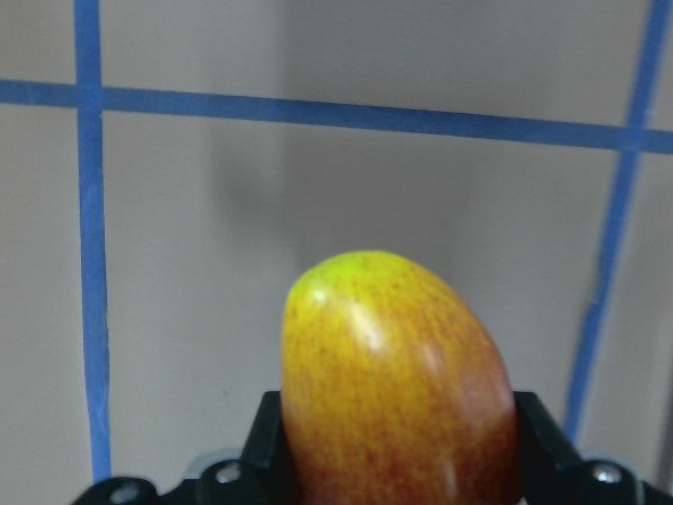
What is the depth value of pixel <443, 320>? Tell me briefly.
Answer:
Roughly 13.3 centimetres from the viewpoint.
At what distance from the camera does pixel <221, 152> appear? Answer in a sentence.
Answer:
I'd say 23.2 centimetres.
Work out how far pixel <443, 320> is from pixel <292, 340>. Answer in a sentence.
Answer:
I'd say 3.9 centimetres.
